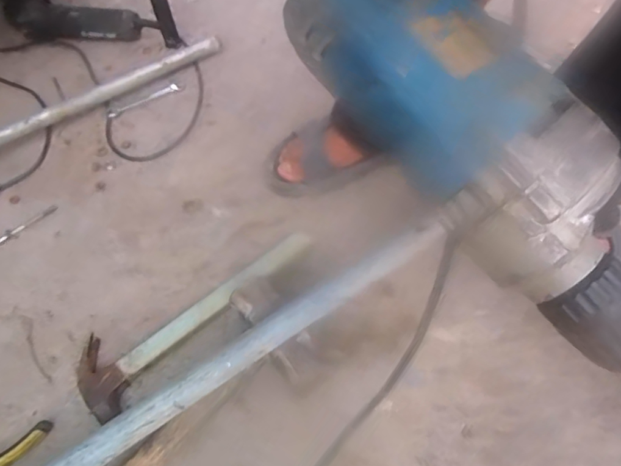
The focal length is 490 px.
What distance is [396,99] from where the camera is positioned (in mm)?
210

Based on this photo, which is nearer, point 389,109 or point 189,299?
point 389,109

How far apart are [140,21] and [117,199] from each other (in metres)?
0.427

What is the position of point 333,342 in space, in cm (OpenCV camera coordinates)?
(2.9, 13.9, 61.7)

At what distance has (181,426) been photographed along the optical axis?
0.517 meters

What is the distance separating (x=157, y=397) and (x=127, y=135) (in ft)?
1.643

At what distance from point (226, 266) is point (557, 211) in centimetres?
50.9

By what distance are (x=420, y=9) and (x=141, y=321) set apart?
527 millimetres

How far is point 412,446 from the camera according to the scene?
1.727 feet

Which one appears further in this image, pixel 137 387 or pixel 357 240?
pixel 357 240

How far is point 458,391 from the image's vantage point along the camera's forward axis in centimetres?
55.4

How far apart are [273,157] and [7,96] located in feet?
1.940

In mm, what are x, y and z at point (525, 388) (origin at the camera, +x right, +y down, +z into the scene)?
(242, 175, 548)

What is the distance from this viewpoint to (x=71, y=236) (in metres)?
0.716

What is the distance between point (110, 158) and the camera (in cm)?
80.5

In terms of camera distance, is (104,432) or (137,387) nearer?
(104,432)

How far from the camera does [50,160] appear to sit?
81.2 cm

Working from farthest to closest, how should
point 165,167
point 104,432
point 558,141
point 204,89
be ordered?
point 204,89 → point 165,167 → point 104,432 → point 558,141

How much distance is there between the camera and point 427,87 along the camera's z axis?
0.678 feet

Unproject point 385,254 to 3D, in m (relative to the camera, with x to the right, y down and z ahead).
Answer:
(0.086, 0.024, 0.562)

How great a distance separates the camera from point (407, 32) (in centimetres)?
21.1

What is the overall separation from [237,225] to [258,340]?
23.1 centimetres

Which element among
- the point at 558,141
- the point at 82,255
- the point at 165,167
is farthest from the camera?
the point at 165,167
